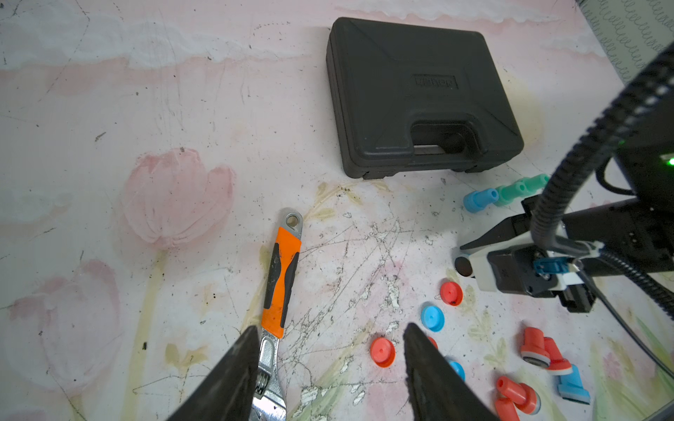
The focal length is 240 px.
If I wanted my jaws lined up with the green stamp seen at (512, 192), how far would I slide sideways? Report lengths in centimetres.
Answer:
right 24.4
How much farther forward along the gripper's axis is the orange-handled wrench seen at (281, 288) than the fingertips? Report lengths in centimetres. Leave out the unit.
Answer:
11.6
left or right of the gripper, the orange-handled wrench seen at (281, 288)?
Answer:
left
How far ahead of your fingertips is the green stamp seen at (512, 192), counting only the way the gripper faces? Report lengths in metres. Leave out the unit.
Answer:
0.231
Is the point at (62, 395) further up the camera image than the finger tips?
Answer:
no
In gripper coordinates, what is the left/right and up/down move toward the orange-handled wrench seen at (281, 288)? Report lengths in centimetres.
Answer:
left 5.2 / down 9.2
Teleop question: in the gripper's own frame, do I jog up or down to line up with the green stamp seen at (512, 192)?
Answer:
down
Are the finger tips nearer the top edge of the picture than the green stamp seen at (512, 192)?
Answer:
no
